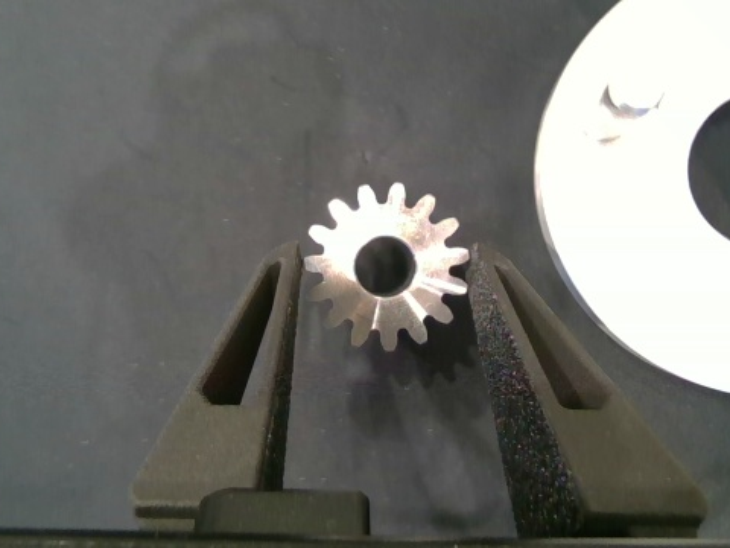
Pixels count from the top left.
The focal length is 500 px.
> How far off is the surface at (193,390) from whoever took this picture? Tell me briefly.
It's about 3.0 inches away.
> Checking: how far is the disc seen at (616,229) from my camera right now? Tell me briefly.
The camera is 6.2 inches from the disc seen at (616,229).
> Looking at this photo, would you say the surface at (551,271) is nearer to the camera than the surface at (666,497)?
No.
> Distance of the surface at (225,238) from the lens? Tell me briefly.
6.6 inches.
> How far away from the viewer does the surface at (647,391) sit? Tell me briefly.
6.3 inches.
